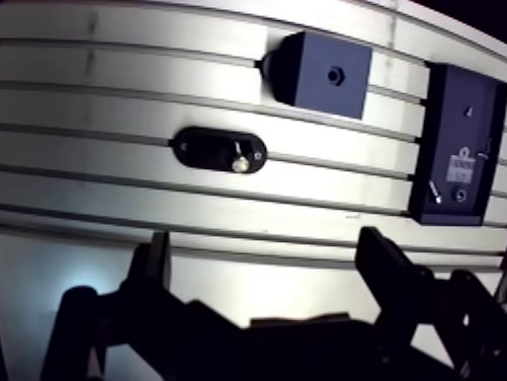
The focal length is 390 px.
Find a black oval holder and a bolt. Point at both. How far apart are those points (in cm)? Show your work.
Black oval holder: pixel (210, 147), depth ≈ 41.8 cm
Bolt: pixel (243, 162), depth ≈ 39.1 cm
Difference across the image ≈ 3.7 cm
Depth difference = 41.8 − 39.1 = 2.7 cm
Distance = √(difference across the image² + depth difference²) = √(3.7² + 2.7²) = 4.6 cm
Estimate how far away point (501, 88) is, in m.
0.401
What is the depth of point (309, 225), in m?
0.467
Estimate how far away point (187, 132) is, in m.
0.417
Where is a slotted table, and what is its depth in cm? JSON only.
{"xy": [105, 198], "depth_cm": 44.4}
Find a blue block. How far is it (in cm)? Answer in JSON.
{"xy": [318, 72], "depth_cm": 34.3}
